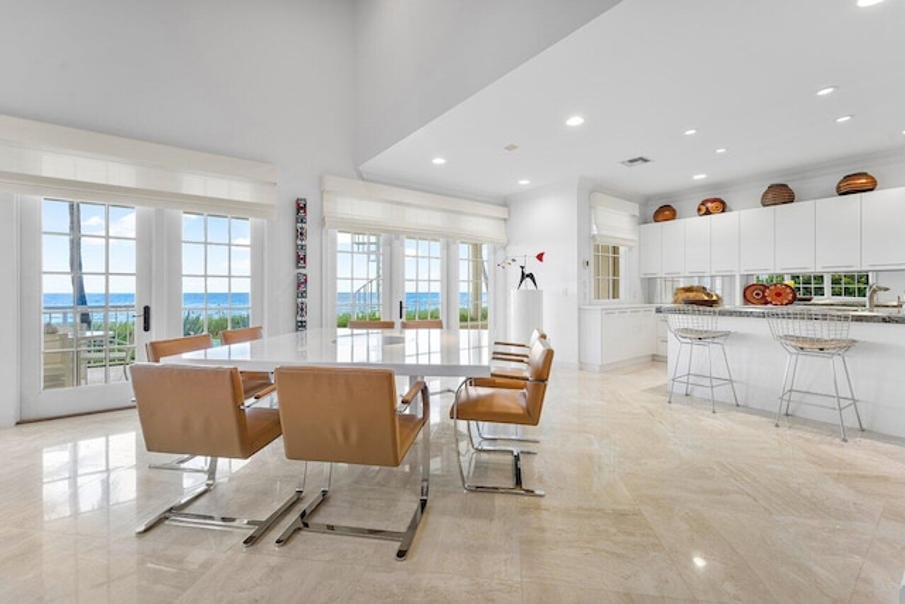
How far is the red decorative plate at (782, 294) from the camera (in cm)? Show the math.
Endpoints: (764, 294), (796, 294)
Actual span: about 32.4 cm
Span in pixels = 796 - 764 = 32 px
Focal length: about 410 px
Depth = focal length * actual span / span in pixels = 410 * 32.4 / 32 = 415.1 cm
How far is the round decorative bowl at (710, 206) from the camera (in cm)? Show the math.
Endpoints: (697, 208), (726, 203)
Actual span: about 42.4 cm
Span in pixels = sqrt((726 - 697)^2 + (208 - 203)^2) = 29 px
Depth = focal length * actual span / span in pixels = 410 * 42.4 / 29 = 599.4 cm
